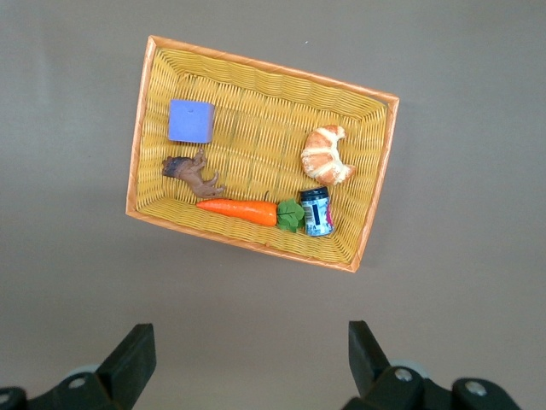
what is distance between pixel x=508, y=290 and pixel x=368, y=150
Report lengths in cm. Roughly is fine.
=> 37
Let me know the depth of pixel x=398, y=348. Report lengths in cm. Roughly is fine.
=> 61
Pixel x=245, y=348 is how far from pixel x=426, y=203, in cm? Roughly is fine.
=> 42
How far back from the lens is pixel x=9, y=199, in cm? Roughly is fine.
=> 59
How far is pixel x=9, y=199 away from pixel x=398, y=348, in cm? Roughly is fine.
=> 77
What's the distance to pixel x=245, y=348 from the camera position, in cm? Roughly is fine.
=> 62
Guess how far pixel x=426, y=203 is from the lens. Report lengths in cm. Roughly is fine.
=> 57
